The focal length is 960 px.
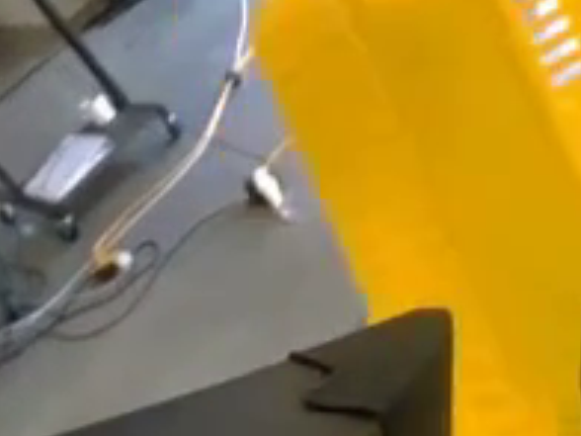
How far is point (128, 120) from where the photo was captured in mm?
2857

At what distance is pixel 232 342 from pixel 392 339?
6.469 feet

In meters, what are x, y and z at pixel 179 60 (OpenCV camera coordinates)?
(-0.363, -0.532, 3.305)

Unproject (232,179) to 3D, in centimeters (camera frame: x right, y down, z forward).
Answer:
(-14.2, -10.2, 255.5)

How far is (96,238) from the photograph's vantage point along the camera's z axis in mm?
2641

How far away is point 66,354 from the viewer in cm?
233.7

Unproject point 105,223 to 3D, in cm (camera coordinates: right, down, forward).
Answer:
(-48.8, 1.4, 268.6)

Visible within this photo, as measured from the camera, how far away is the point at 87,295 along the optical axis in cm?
248.0

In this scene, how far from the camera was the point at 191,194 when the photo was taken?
8.538ft

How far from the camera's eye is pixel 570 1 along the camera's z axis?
0.26 metres

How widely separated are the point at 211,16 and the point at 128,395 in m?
1.77

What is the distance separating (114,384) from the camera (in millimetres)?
2153

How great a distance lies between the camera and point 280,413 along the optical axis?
0.07 meters

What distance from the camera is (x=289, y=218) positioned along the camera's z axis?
229.5 cm
